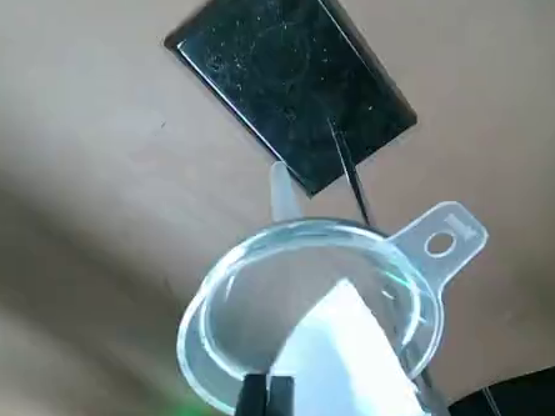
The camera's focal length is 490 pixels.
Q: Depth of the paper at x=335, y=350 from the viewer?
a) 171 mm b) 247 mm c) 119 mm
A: a
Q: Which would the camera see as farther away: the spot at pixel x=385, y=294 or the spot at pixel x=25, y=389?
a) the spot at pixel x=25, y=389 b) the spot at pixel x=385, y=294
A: a
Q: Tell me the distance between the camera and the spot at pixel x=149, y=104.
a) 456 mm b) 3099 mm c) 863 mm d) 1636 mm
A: a
